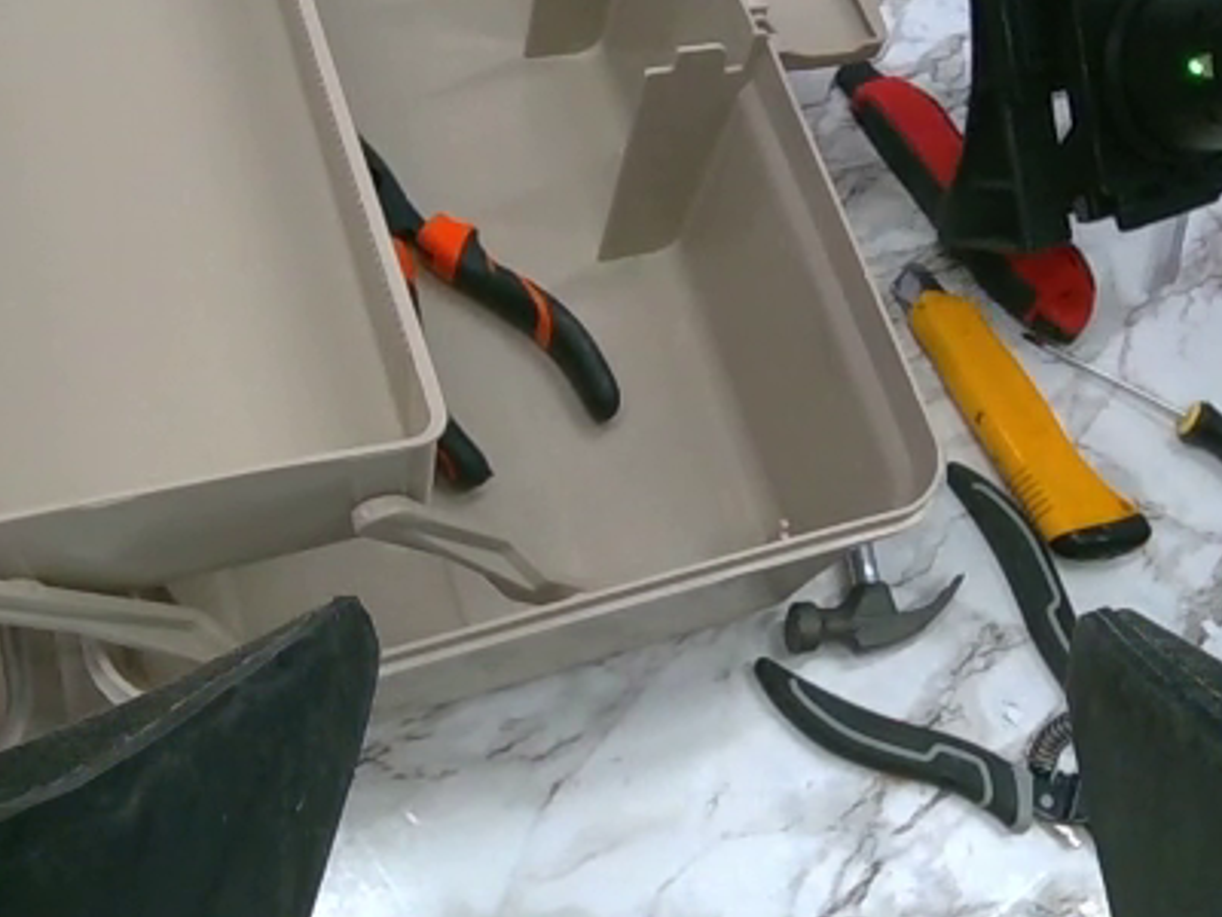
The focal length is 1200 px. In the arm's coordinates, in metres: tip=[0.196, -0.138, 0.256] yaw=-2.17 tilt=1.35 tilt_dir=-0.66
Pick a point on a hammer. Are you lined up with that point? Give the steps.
Hammer: pixel (866, 625)
Spot straight below the gripper: (557, 901)
Gap right in the picture ≈ 0.096 m
Gap up in the picture ≈ 0.091 m
Picture right, in the arm's axes = (cos(yaw), sin(yaw)) = (cos(-2.17), sin(-2.17)) = (-0.564, -0.826)
Picture up, in the arm's axes = (-sin(yaw), cos(yaw)) = (0.826, -0.564)
Move = gap right × picture right + gap up × picture up = 0.096 × (-0.564, -0.826) + 0.091 × (0.826, -0.564) = (0.021, -0.131) m
Goal = tip + move = (0.196, -0.138) + (0.021, -0.131) = (0.217, -0.269) m
Distance to move = √(0.021² + (-0.131)²) = 0.133 m
Lined up (within 0.02 m)? 0.133 ≥ 0.02, so no
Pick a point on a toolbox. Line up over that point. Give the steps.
Toolbox: pixel (117, 389)
Spot straight below the gripper: (557, 901)
Gap right in the picture ≈ -0.107 m
Gap up in the picture ≈ 0.077 m
Picture right, in the arm's axes = (cos(yaw), sin(yaw)) = (cos(-2.17), sin(-2.17)) = (-0.564, -0.826)
Picture up, in the arm's axes = (-sin(yaw), cos(yaw)) = (0.826, -0.564)
Move = gap right × picture right + gap up × picture up = -0.107 × (-0.564, -0.826) + 0.077 × (0.826, -0.564) = (0.124, 0.045) m
Goal = tip + move = (0.196, -0.138) + (0.124, 0.045) = (0.320, -0.093) m
Distance to move = √(0.124² + 0.045²) = 0.132 m
Lined up already (within 0.02 m)? 0.132 ≥ 0.02, so no
